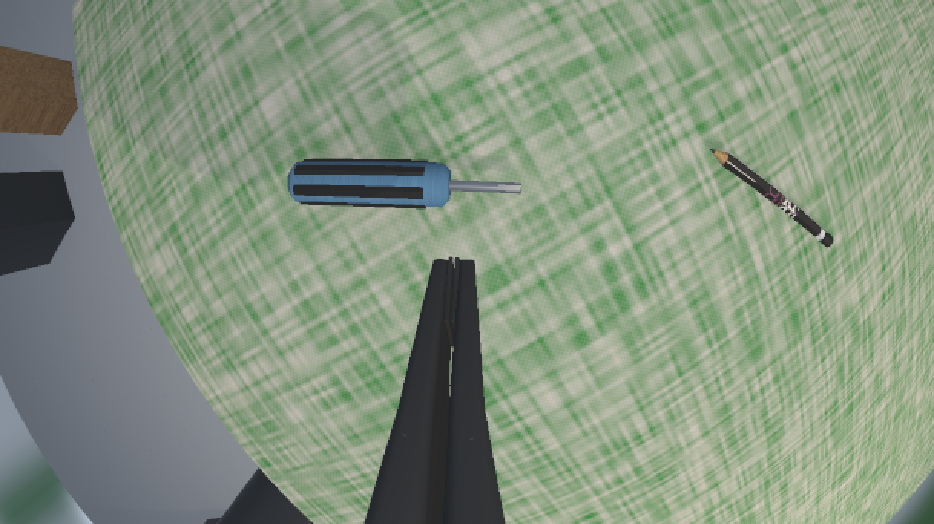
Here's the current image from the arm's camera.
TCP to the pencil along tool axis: 5.9 centimetres
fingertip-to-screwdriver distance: 6.2 centimetres
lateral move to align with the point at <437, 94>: left 1.4 centimetres
